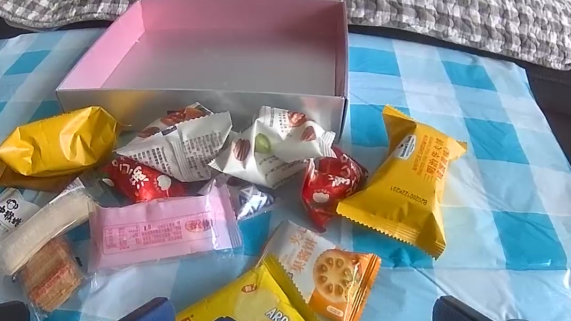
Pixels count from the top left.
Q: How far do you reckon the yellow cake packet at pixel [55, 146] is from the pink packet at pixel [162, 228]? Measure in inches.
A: 4.6
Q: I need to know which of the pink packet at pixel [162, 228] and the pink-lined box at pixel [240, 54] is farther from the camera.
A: pink-lined box
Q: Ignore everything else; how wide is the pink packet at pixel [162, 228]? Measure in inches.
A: 1.4
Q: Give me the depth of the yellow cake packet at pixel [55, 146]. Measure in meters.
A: 0.250
